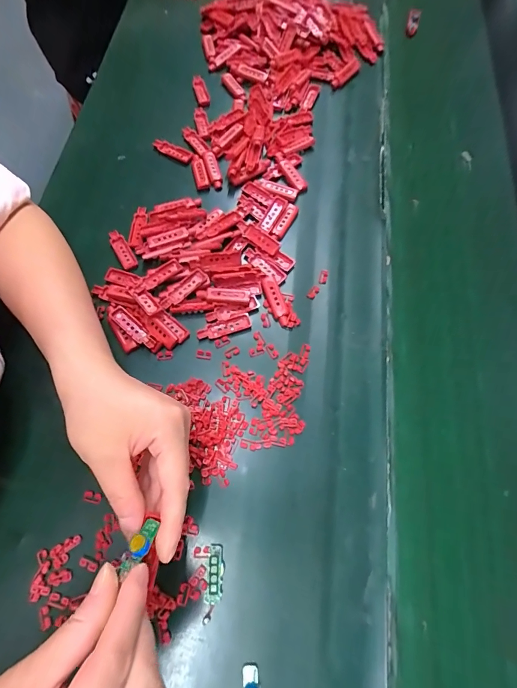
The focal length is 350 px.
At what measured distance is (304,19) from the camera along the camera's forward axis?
53.8cm

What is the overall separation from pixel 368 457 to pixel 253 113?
1.456ft

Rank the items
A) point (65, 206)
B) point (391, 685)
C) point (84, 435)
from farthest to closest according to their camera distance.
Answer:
point (65, 206)
point (391, 685)
point (84, 435)

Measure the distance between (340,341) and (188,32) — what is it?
548 millimetres

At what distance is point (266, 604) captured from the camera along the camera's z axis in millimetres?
261

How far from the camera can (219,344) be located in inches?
13.62

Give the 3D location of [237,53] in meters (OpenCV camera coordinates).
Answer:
(-0.032, -0.402, 0.500)

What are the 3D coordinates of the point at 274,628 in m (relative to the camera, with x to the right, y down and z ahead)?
(0.011, 0.213, 0.255)

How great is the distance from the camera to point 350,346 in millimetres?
353

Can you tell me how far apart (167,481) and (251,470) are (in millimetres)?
112

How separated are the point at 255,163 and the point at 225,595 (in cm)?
43.6

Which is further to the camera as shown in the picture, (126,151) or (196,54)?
(196,54)

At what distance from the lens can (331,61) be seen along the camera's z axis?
20.71 inches

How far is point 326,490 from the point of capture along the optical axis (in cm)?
29.7

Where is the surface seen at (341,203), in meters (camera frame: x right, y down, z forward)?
(0.093, -0.162, 0.420)

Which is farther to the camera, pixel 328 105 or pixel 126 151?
pixel 328 105

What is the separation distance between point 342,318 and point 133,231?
250 mm

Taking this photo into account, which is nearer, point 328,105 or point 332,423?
point 332,423

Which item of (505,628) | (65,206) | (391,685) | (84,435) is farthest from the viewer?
(65,206)

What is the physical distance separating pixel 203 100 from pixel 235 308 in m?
0.321

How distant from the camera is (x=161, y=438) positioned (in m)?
0.206

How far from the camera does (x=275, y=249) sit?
1.257 ft

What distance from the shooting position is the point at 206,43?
52.9cm
